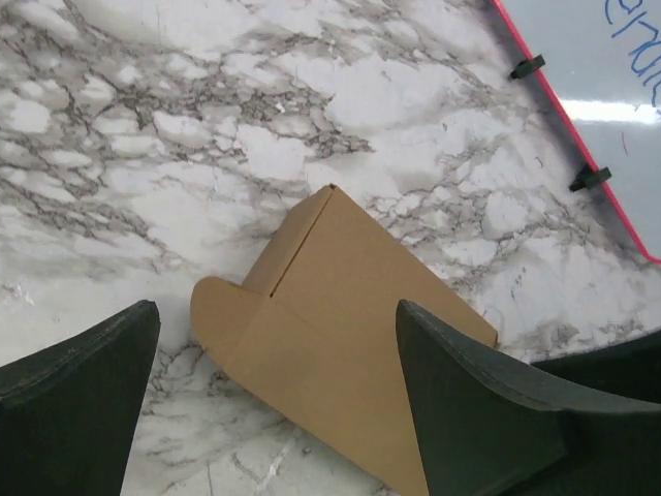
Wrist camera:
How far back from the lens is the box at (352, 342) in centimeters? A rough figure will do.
~27 centimetres.
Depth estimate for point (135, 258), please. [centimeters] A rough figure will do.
~26 centimetres.
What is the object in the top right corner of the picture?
It is a white board with a pink edge and blue handwriting on it.
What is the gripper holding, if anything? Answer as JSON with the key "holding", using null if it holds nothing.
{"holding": null}
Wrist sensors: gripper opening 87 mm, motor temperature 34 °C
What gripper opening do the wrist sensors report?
The reported gripper opening is 87 mm.
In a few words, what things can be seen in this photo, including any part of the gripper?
Cardboard box, pink-edged whiteboard, black clips, gripper fingers, marbled surface
